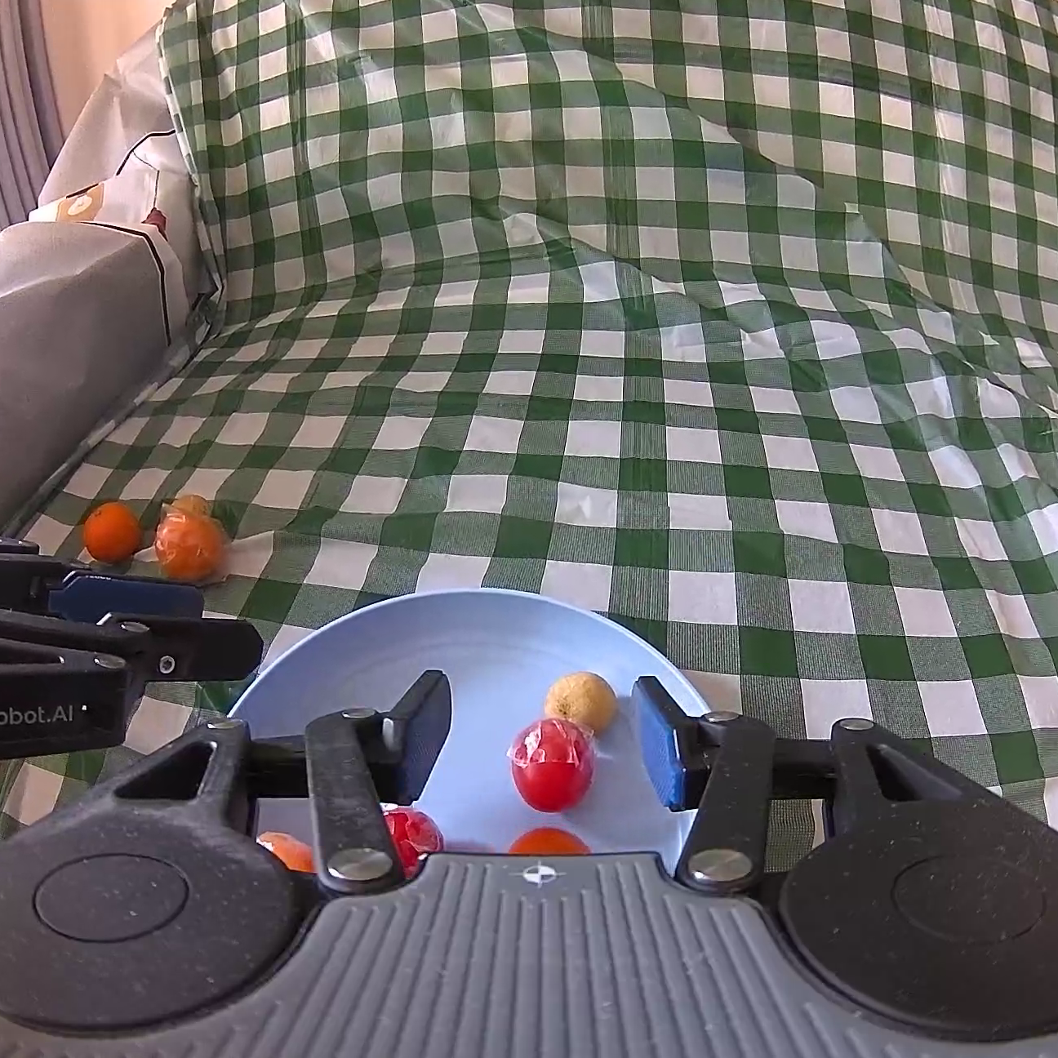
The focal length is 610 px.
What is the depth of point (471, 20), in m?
0.391
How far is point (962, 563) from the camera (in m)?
0.288
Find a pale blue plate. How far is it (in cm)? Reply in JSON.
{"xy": [466, 634], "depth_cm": 25.5}
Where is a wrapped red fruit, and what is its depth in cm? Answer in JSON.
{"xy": [553, 763], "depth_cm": 19.9}
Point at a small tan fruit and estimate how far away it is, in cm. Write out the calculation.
Location: (582, 701)
Edge pixels: (549, 687), (615, 713)
Size in pixels = √((615 − 549)² + (713 − 687)²) = 71 px
Actual size ≈ 2.7 cm
Distance = focal length × actual size ÷ size in pixels = 610 × 2.7 ÷ 71 = 23.2 cm
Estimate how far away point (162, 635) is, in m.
0.141
